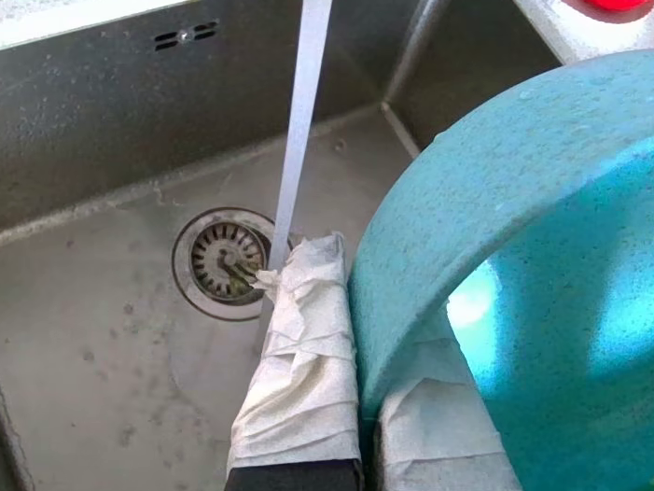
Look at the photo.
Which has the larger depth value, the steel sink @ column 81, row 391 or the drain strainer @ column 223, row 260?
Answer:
the drain strainer
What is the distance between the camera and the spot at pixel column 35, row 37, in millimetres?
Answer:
389 millimetres
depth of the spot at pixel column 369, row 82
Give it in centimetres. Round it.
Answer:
65 centimetres
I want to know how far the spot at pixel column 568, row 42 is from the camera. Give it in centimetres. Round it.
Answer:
48 centimetres
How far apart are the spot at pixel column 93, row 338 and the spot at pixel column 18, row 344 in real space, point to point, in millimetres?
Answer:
63 millimetres
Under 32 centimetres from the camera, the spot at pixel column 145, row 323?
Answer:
no
